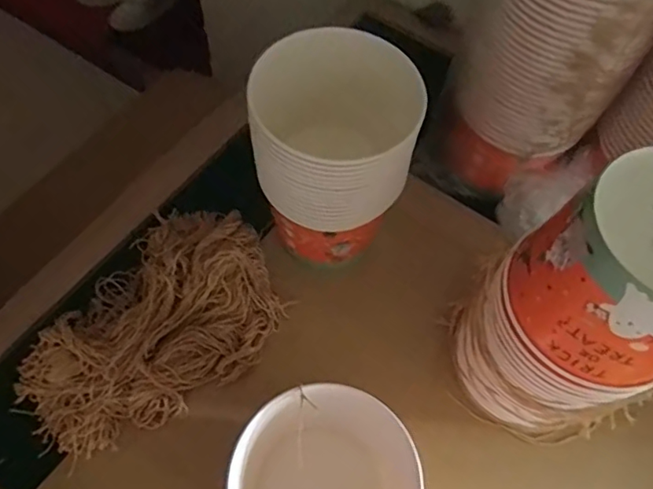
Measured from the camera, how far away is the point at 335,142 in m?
0.628

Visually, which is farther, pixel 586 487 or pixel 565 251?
pixel 586 487

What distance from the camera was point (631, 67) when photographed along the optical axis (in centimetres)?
53.5

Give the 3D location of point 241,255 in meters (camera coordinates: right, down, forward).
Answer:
(-0.101, 0.013, 0.652)

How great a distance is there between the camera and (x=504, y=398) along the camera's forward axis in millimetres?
578

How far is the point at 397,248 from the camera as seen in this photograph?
71.5 centimetres

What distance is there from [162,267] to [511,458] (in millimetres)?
440

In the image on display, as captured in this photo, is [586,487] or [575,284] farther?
[586,487]

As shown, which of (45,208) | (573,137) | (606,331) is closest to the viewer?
(606,331)

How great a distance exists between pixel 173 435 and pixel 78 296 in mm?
219

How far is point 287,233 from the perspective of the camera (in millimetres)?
624

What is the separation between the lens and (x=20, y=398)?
60.6cm

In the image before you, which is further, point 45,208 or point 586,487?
point 45,208

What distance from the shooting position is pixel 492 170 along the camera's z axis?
70.4 cm

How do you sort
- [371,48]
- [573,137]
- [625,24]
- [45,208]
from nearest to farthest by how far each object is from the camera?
[625,24] < [371,48] < [573,137] < [45,208]

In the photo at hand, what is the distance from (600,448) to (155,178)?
619 millimetres

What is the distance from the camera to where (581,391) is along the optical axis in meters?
0.471

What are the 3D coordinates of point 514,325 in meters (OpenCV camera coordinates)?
(0.166, 0.072, 0.484)

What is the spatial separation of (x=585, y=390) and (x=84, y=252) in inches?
22.38

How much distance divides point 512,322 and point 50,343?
467 mm

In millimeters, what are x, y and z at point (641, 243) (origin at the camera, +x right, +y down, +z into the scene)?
(212, -1, 369)

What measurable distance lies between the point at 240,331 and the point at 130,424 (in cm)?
15.1

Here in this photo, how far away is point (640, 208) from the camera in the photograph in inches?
15.02
